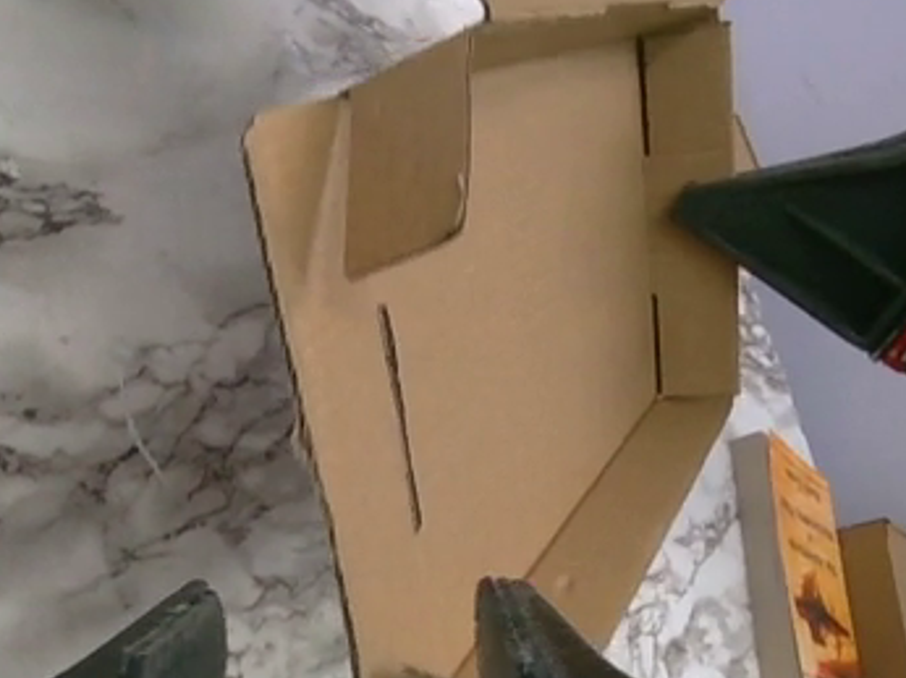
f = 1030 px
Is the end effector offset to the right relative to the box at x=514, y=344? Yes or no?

no

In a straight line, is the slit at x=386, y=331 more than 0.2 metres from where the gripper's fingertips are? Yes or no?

no

